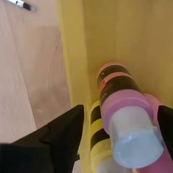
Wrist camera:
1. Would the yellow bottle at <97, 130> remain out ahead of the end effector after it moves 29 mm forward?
Nope
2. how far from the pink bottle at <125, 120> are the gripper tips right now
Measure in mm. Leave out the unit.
27
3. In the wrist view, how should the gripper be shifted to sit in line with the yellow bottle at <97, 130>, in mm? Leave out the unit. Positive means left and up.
[+19, -24]
